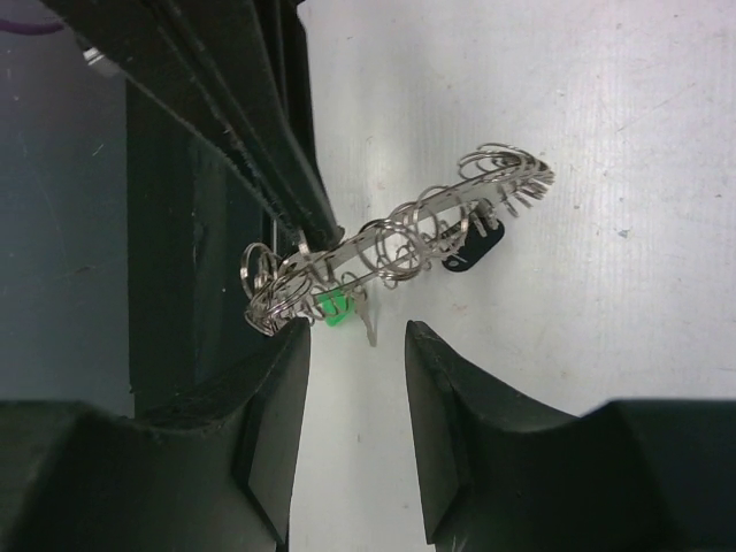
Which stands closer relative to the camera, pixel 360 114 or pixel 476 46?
pixel 476 46

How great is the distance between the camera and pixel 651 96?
26.2 cm

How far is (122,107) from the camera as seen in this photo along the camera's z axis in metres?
0.38

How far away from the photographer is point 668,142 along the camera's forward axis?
26.0cm

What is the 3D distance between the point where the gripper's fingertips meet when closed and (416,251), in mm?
33

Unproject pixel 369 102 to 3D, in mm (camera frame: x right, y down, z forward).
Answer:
(3, -120, 316)

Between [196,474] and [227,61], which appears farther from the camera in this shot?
[227,61]

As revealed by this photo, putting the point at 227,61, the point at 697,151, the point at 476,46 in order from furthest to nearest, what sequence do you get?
the point at 476,46
the point at 697,151
the point at 227,61

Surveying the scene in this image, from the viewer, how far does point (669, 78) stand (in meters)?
0.26

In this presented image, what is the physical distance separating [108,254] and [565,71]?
38.5cm

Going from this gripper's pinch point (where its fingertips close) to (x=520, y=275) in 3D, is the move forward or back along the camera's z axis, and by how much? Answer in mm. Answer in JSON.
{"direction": "forward", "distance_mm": 141}

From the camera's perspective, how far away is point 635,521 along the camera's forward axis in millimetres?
32

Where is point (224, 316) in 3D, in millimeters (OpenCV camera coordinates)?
(-113, 34, 362)

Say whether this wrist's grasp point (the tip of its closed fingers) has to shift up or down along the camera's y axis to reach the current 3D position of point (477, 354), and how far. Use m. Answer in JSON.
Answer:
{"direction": "down", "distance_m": 0.035}

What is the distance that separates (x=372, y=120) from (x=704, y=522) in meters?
0.31

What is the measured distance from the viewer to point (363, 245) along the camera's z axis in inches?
5.72

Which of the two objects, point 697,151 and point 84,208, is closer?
point 697,151

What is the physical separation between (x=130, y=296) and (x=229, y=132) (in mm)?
330

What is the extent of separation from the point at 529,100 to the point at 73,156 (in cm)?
38.7

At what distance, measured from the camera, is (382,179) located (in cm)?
31.6

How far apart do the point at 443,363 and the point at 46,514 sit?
0.08 metres

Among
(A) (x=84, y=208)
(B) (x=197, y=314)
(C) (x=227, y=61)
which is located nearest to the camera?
(C) (x=227, y=61)

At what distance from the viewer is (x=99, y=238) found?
39.9cm

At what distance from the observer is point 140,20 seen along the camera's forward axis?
96mm

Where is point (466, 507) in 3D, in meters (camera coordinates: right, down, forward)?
(0.015, 0.035, 0.068)

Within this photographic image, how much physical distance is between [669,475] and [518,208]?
0.28 m

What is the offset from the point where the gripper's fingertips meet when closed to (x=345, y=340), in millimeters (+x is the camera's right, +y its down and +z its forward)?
(-12, 30, 181)
